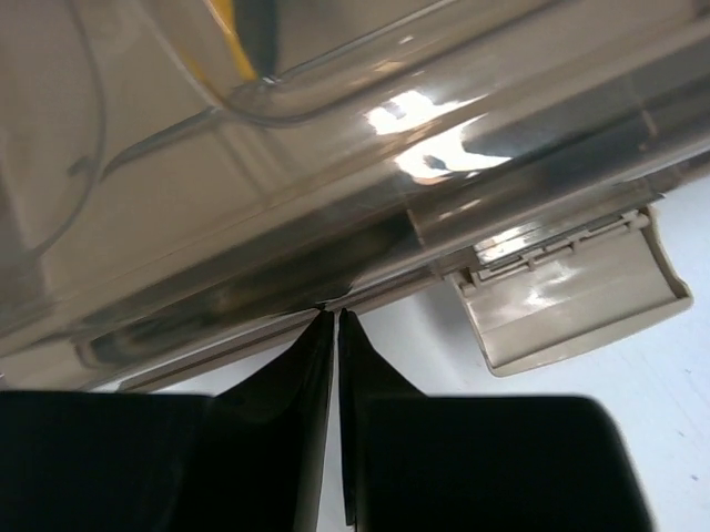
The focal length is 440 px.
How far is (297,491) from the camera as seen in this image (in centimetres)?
6.4

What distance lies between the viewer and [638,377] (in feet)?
0.902

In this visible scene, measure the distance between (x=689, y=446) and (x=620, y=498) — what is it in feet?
1.061

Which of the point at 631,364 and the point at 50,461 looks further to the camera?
the point at 631,364

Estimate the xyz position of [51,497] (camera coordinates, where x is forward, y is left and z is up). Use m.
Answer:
(0.029, 0.021, -0.015)

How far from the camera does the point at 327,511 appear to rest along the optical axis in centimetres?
7.3

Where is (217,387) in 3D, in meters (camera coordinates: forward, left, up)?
(0.309, 0.098, -0.082)

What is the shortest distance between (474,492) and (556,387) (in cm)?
28.7

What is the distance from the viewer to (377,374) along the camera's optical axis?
91mm

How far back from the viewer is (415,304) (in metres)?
0.291

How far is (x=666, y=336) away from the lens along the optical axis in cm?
27.2

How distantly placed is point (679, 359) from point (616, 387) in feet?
0.138

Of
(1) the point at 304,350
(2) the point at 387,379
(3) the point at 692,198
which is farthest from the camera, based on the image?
(3) the point at 692,198

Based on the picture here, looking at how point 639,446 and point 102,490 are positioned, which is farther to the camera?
point 639,446

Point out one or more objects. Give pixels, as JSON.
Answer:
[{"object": "beige latch", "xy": [566, 293]}]

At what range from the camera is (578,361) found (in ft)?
0.917

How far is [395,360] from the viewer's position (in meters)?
0.295
